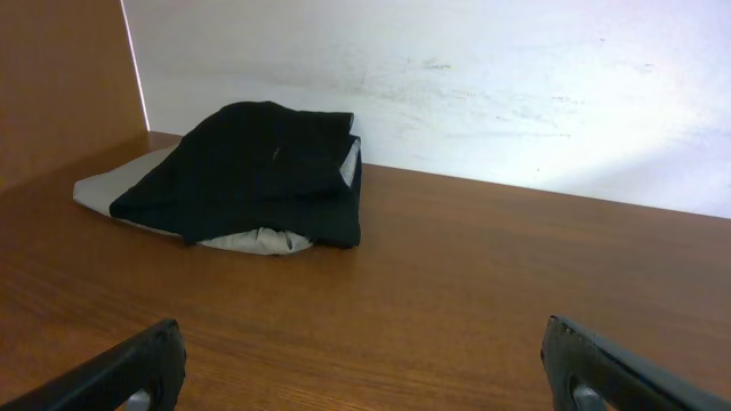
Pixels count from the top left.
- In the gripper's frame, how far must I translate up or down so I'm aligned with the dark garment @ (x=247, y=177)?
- down by 9.6 centimetres
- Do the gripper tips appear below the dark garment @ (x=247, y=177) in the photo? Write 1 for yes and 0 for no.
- 1
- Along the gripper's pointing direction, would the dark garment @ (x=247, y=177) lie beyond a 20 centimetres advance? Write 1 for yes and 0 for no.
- 1
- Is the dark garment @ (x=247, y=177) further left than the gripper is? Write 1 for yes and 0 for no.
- 1
